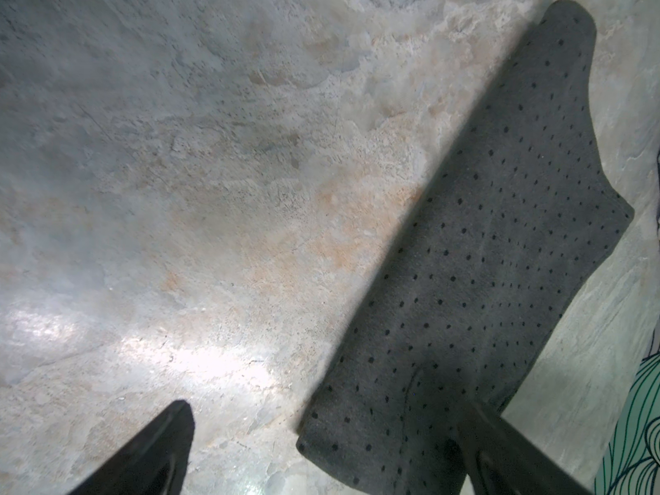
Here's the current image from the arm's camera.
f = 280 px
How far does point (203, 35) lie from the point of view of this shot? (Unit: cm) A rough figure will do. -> about 14 cm
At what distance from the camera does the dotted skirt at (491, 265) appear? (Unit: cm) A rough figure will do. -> about 24 cm
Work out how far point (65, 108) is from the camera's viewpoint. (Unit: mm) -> about 119 mm
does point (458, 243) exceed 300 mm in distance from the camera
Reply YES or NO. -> NO
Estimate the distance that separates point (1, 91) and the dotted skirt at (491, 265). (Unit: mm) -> about 313 mm
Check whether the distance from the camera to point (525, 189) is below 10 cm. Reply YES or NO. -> NO
